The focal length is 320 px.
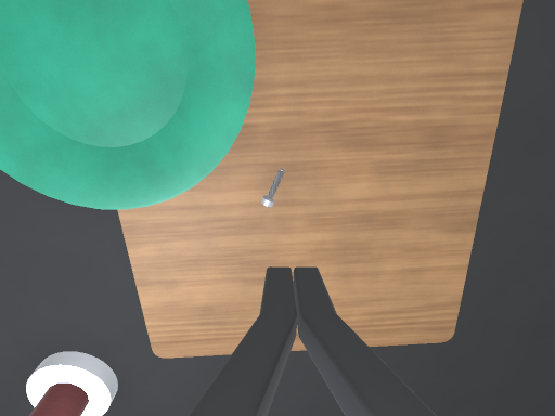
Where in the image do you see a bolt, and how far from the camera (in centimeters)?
[269, 197], 28.3 centimeters

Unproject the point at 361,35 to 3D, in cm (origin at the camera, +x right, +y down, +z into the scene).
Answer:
(6.5, -13.3, 24.4)

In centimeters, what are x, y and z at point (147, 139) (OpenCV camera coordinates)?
(-10.8, -5.7, 26.4)

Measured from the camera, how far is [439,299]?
0.339 m

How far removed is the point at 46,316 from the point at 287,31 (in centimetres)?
36.5

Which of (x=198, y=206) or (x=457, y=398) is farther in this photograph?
(x=457, y=398)

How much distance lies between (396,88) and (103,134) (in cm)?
24.3

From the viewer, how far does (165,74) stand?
0.247 meters

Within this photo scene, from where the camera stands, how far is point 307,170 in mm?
283

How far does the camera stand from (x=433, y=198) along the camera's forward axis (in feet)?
0.971

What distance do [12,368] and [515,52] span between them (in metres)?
0.585

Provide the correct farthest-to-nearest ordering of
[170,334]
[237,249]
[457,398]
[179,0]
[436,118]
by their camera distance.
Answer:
[457,398] → [170,334] → [237,249] → [436,118] → [179,0]

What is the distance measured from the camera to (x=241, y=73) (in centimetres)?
23.9

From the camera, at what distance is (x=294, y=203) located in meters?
0.294

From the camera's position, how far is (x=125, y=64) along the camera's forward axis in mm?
243

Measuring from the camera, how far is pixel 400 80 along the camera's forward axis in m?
0.257

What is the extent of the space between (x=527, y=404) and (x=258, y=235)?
416 mm

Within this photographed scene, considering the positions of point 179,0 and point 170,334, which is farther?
point 170,334

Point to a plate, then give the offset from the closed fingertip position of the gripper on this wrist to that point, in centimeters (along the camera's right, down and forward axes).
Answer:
(121, 95), offset (-12.9, -11.5, 13.2)
